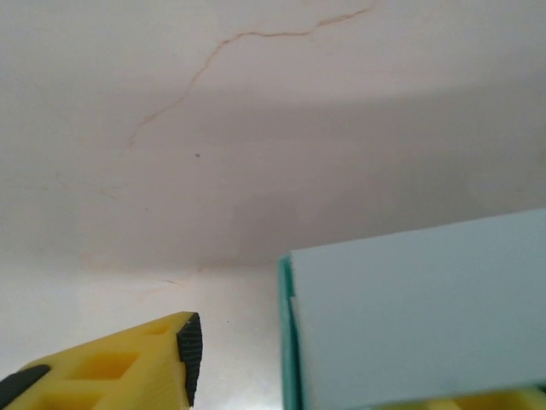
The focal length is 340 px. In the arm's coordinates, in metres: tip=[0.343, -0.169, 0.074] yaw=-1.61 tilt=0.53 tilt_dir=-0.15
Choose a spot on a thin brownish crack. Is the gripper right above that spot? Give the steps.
Thin brownish crack: pixel (344, 17)
Spot straight below the gripper: (270, 292)
Error right in the image ≈ 0.035 m
Error up in the image ≈ 0.126 m
Image right, in the arm's axes = (cos(yaw), sin(yaw)) = (cos(-1.61), sin(-1.61)) = (-0.039, -0.999)
Image up, in the arm's axes = (-sin(yaw), cos(yaw)) = (0.999, -0.039)
Move = error right * image right + error up * image up = 0.035 * (-0.039, -0.999) + 0.126 * (0.999, -0.039) = (0.125, -0.040) m
Goal = tip + move = (0.343, -0.169) + (0.125, -0.040) = (0.468, -0.209) m
Length of the move = sqrt(0.125^2 + (-0.040)^2) = 0.131 m
Lined up (within 0.02 m)? 0.131 >= 0.02, so no
